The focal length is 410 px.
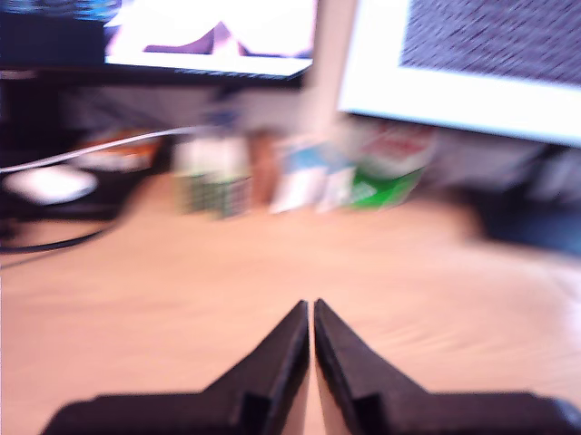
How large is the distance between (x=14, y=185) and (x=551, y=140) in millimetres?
574

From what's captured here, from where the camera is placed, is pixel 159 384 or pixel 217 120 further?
pixel 217 120

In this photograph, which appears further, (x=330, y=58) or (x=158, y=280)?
(x=330, y=58)

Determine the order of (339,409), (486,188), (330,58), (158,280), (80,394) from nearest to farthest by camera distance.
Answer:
(339,409) < (80,394) < (158,280) < (330,58) < (486,188)

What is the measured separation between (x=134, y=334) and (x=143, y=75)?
0.30 meters

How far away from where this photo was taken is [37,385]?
258 mm

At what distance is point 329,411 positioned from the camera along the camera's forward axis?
4.03 inches

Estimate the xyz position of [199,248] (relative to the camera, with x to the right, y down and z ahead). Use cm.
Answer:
(-10.3, 2.3, 41.6)

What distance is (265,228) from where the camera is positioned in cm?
46.8

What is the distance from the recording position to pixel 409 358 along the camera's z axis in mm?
313

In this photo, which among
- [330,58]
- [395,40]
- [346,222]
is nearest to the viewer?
[395,40]

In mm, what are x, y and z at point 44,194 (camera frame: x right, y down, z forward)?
(-263, -32, 423)

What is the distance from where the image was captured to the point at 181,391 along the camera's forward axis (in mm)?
266

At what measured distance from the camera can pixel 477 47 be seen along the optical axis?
0.43 m

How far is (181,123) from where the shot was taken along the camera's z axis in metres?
0.60

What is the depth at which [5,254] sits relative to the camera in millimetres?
371

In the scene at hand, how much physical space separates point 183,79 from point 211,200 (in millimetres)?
146

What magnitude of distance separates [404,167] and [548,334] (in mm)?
267

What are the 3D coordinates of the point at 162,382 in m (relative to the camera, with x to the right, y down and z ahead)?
(-0.090, 0.103, 0.271)

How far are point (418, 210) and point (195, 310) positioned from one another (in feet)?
1.12

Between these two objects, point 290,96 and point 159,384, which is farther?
point 290,96

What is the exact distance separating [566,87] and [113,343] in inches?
19.22

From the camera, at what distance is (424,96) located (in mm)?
457
